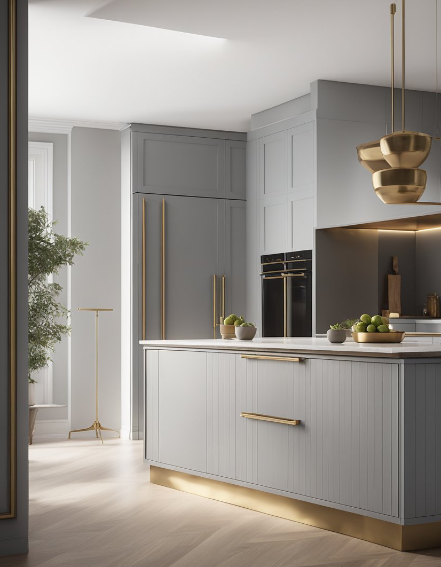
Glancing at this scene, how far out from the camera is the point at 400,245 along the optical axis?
6.96 m

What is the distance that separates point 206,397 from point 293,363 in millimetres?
793

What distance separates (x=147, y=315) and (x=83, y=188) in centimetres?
136

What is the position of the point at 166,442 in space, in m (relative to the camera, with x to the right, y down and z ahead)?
(-0.33, 0.98, 4.94)

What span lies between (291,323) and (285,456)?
2.79m

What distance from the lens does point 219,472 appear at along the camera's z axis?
14.8 feet

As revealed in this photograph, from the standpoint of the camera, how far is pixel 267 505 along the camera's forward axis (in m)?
4.22

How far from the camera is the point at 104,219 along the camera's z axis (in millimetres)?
7651

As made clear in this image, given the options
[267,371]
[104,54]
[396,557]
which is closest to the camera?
[396,557]

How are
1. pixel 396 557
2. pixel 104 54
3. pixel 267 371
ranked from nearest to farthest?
pixel 396 557, pixel 267 371, pixel 104 54

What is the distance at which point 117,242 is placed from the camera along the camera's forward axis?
7.70 m

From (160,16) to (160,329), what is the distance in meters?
3.36

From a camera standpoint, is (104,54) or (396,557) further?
(104,54)

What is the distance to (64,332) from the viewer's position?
649 cm

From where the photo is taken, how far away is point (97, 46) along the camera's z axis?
5.39m

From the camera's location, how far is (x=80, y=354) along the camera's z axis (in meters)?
7.50

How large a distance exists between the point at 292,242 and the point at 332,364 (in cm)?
321

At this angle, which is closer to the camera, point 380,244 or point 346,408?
point 346,408

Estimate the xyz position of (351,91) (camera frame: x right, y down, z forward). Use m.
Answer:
(1.03, -1.52, 6.30)

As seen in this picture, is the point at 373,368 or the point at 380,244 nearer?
the point at 373,368

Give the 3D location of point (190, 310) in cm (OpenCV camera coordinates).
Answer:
(-28, 26, 756)

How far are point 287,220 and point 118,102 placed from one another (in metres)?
1.77

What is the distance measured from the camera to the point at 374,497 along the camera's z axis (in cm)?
357
